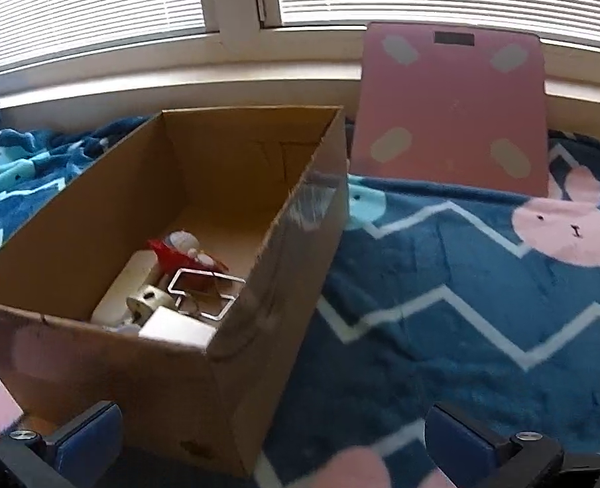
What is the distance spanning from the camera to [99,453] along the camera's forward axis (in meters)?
0.10

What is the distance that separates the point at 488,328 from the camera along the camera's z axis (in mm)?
396

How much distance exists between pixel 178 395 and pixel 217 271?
0.703 ft

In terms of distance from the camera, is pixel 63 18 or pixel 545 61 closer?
pixel 545 61

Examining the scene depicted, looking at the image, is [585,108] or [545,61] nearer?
[585,108]

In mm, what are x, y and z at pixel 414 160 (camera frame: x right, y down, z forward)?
(145, -108, 616)

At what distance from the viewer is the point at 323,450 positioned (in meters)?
0.32

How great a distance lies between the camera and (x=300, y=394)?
0.36 m

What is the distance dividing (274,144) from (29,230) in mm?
266

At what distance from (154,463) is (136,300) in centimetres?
13.8

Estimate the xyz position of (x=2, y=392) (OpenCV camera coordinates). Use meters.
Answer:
(-0.265, 0.128, 0.370)

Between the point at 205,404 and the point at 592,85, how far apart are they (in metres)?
0.72

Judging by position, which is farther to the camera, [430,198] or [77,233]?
[430,198]

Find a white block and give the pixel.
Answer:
(177,328)

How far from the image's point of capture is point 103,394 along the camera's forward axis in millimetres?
281

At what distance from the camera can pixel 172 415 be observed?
270 mm

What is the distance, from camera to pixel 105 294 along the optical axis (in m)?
0.46

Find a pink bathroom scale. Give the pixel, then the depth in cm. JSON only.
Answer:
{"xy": [452, 116], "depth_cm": 61.9}

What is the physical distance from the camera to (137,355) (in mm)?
243
